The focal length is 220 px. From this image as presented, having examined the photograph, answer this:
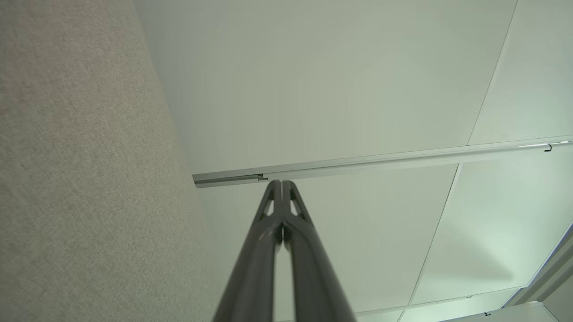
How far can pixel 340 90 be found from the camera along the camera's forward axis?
419mm

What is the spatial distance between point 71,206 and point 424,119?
0.532 metres

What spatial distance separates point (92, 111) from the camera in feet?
0.571

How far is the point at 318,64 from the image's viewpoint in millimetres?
417

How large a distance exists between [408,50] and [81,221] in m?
0.496

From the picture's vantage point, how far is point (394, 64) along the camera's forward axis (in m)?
0.396

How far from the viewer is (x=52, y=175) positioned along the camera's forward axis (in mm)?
138

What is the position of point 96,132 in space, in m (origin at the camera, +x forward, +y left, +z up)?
(0.177, 0.154, 0.019)

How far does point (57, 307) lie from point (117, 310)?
0.193ft

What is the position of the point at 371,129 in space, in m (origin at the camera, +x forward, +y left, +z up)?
(0.446, -0.174, 0.054)

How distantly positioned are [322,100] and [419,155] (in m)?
0.249

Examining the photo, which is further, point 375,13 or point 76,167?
point 375,13

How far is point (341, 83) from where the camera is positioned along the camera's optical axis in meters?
0.415

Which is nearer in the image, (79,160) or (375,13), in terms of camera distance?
(79,160)

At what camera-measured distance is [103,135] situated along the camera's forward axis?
184mm

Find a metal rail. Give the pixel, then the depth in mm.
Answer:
(380,159), 483 mm

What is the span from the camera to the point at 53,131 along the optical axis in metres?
0.140

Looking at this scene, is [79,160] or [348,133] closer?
[79,160]
